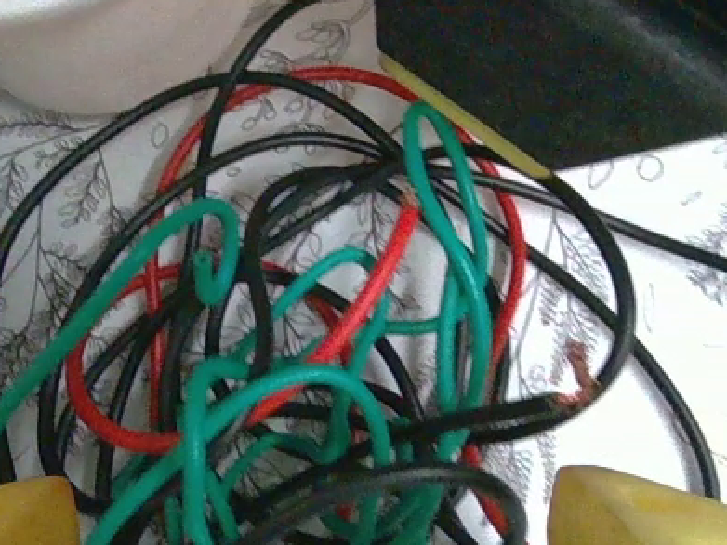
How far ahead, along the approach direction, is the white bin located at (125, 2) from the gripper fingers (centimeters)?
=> 6.2 centimeters
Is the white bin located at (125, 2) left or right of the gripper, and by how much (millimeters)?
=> 32 millimeters left
